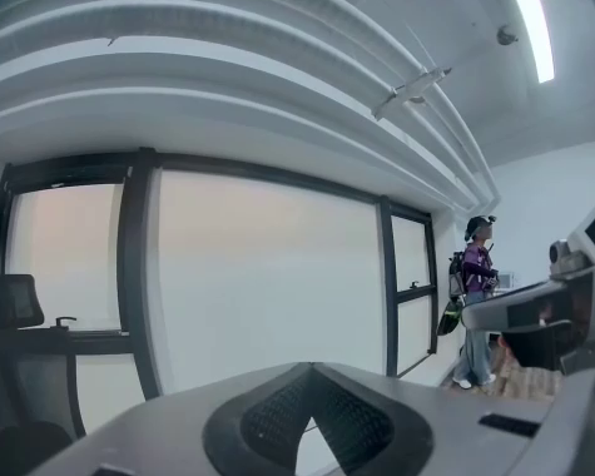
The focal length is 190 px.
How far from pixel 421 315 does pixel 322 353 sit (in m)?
1.35

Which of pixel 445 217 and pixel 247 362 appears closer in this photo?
pixel 247 362

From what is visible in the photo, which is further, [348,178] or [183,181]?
[348,178]

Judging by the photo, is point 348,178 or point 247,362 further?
point 348,178

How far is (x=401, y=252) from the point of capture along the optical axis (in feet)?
5.50

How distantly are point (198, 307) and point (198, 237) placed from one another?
0.35m

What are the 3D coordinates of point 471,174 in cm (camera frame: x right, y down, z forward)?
(174.7, -71.5, 148.8)

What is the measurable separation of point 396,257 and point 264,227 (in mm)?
1244

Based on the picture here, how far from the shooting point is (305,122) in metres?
0.97

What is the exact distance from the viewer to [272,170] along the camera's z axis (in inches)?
44.81

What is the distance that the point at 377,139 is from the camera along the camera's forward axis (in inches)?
47.35

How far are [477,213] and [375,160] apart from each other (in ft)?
7.98

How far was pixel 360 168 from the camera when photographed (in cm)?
117.9

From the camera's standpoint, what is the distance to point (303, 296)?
1122mm

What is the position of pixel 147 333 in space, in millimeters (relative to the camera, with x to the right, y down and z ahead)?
(-676, 398, 649)

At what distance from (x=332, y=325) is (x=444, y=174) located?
1761 mm

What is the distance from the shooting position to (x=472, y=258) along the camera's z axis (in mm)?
1194

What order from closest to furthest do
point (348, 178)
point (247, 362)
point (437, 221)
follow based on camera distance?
point (247, 362)
point (348, 178)
point (437, 221)

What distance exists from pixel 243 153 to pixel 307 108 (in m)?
0.42

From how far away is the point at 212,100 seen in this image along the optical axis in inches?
29.39

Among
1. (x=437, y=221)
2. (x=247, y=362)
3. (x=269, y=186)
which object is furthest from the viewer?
(x=437, y=221)

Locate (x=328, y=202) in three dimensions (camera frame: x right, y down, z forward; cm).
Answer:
(22.6, -26.4, 137.3)

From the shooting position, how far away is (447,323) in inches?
53.68
